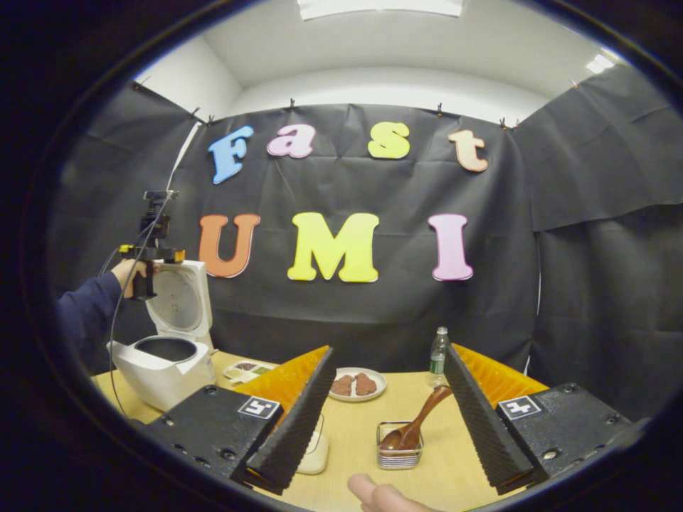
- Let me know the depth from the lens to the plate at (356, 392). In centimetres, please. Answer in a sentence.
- Seen from the camera, the plate at (356, 392) lies at a depth of 53.9 centimeters.
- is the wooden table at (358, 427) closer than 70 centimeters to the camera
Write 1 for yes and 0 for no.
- 1
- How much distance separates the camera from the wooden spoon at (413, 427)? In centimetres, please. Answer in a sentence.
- The camera's distance to the wooden spoon at (413, 427) comes out to 26.9 centimeters.
